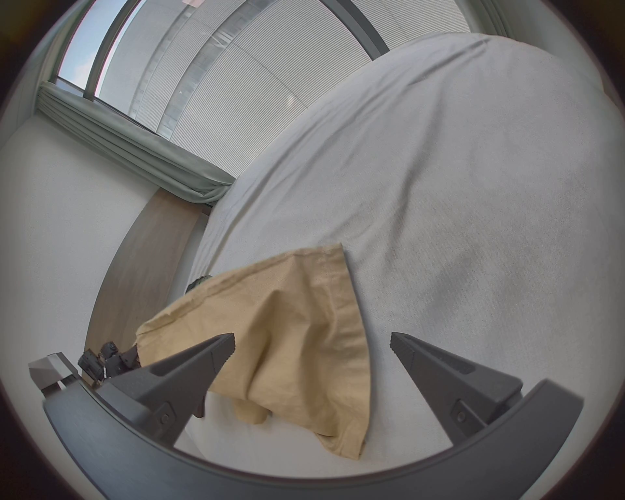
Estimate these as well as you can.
Of the two, the spot at pixel (269, 270) and the spot at pixel (367, 316), the farther is the spot at pixel (269, 270).
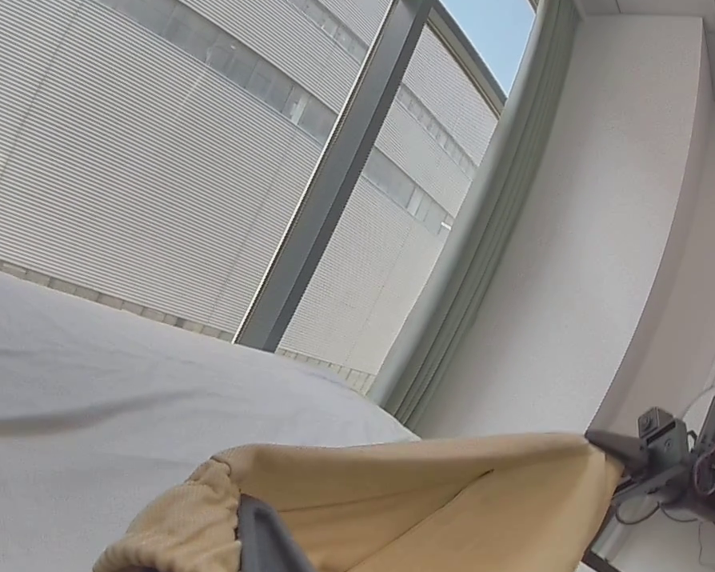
Of the two, the spot at pixel (44, 187) and the spot at pixel (36, 522), the farther is the spot at pixel (44, 187).
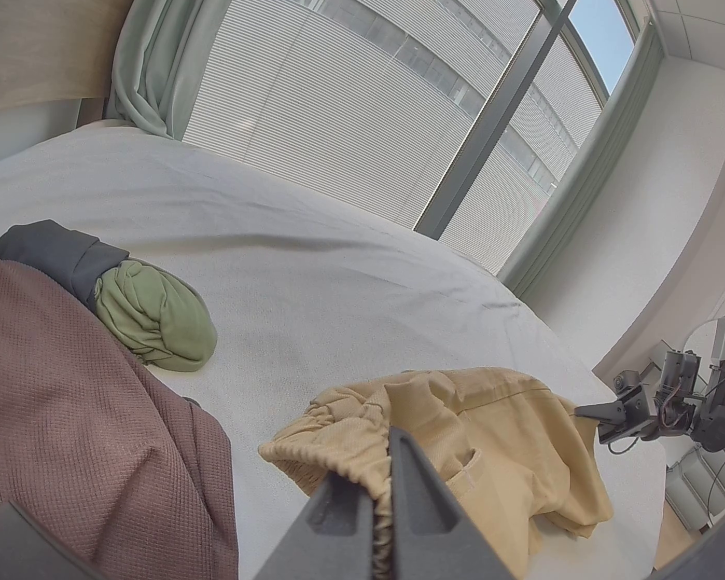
Of the two, the spot at pixel (234, 134) and the spot at pixel (227, 350), the farther is the spot at pixel (234, 134).
